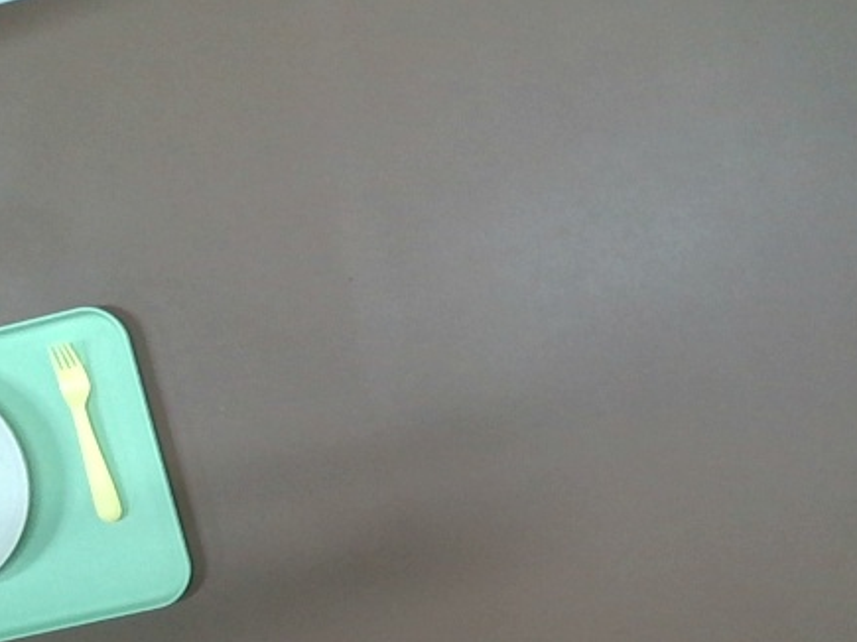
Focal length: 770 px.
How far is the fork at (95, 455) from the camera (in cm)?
65.4
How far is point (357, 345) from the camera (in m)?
0.64
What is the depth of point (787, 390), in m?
0.63
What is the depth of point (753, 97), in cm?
60.5
